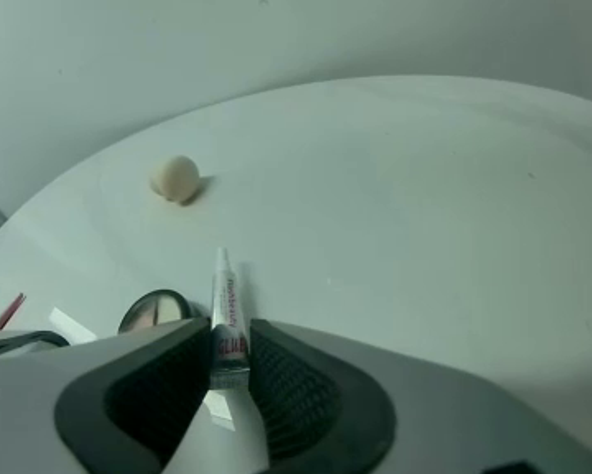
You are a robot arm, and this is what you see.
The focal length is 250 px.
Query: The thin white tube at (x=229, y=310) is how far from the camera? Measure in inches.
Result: 4.6 in.
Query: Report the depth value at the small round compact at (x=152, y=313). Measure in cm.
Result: 12.2 cm, roughly.
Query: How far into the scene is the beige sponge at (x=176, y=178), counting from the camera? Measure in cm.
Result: 18.9 cm from the camera.
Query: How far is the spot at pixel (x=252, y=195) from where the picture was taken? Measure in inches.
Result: I'd estimate 7.6 in.
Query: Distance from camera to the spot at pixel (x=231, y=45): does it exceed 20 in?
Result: no
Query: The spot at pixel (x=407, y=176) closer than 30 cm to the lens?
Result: yes
